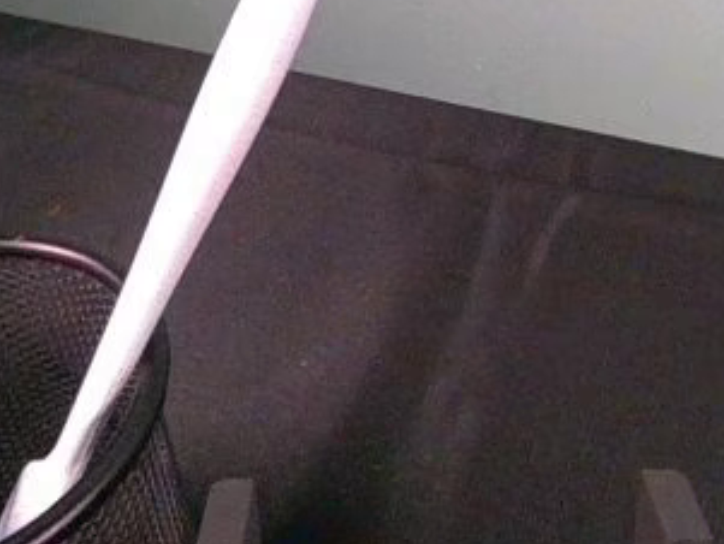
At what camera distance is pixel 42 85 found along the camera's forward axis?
0.44 metres

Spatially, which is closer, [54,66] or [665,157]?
[665,157]

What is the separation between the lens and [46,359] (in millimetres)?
235

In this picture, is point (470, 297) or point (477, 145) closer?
point (470, 297)

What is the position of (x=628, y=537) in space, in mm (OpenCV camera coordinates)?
(74, 73, 271)

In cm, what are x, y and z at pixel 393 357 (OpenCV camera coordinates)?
(1.1, 2.8, 32.2)

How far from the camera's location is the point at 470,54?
0.76 m

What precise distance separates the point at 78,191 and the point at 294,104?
0.329ft

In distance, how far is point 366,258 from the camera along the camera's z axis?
1.162ft

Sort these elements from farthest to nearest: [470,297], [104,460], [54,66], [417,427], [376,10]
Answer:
1. [376,10]
2. [54,66]
3. [470,297]
4. [417,427]
5. [104,460]

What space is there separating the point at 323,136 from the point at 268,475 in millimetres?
161

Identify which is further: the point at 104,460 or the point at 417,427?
the point at 417,427

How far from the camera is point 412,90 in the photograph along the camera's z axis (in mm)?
802

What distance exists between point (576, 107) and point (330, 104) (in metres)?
0.39

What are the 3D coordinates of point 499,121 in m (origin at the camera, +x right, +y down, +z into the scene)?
(0.059, -0.065, 0.402)

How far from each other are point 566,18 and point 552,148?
351mm

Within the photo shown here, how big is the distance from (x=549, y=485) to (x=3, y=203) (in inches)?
9.65

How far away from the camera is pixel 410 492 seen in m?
0.29

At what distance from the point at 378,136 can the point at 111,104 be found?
126 millimetres

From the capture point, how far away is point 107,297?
213 millimetres

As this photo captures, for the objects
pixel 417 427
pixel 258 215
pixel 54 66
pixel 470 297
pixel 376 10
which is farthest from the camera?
pixel 376 10

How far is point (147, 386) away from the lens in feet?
0.60

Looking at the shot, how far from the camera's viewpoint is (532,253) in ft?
1.14
